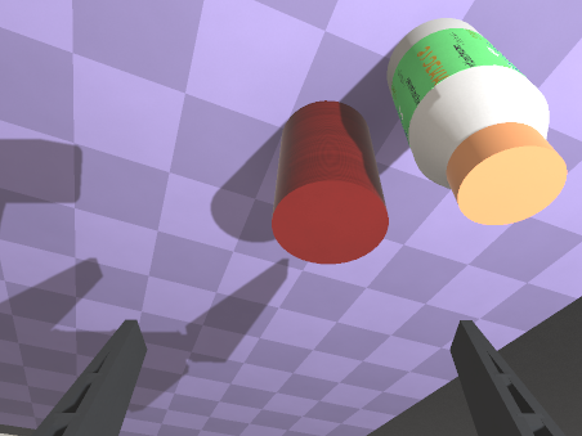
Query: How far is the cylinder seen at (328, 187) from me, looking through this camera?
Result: I'd say 14.4 centimetres.
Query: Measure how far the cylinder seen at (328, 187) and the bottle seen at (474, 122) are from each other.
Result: 5.5 centimetres
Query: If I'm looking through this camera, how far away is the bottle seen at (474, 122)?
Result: That's 11.3 centimetres.
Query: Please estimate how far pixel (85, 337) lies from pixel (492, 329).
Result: Straight line: 37.8 centimetres.
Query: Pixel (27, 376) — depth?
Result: It's 43.4 centimetres away.
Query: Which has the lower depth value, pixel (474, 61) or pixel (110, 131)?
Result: It's pixel (474, 61).
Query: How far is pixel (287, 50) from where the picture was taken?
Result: Its depth is about 17.5 centimetres.
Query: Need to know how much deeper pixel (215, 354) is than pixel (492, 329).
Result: 5.0 centimetres farther.
